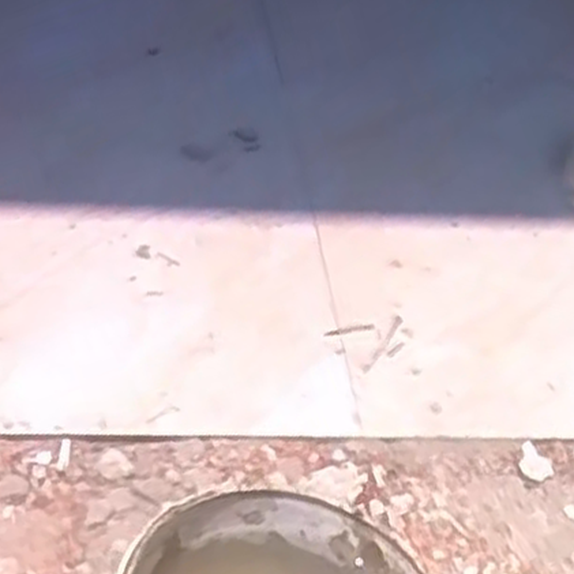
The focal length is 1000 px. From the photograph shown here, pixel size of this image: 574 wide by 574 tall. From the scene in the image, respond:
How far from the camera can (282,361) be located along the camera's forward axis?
33.57 inches

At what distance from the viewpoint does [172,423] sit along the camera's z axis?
802 mm

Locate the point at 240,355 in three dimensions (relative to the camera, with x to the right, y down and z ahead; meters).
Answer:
(-0.040, 0.059, 0.855)

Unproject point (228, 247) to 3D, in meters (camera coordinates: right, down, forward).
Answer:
(-0.056, -0.036, 0.947)

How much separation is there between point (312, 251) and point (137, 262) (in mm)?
166

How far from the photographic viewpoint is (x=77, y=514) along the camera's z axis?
747mm

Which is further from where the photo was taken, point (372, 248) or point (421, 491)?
point (372, 248)

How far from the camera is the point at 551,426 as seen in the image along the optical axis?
0.885 metres

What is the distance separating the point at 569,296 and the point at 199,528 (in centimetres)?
54.7

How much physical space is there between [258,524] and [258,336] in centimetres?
31.8

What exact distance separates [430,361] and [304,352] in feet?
0.385

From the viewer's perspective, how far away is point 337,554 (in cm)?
58.2

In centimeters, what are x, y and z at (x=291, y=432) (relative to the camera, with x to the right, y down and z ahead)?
(0.3, 12.0, 81.3)

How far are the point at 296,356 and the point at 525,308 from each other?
0.239m

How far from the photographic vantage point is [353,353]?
87.8 centimetres

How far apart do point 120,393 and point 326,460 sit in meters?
0.176

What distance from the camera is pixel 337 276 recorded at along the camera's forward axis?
931mm

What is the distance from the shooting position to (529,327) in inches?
37.42

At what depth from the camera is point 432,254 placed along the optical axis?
0.975 m

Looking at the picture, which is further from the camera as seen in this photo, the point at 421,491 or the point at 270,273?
the point at 270,273

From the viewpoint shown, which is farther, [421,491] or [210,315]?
[210,315]
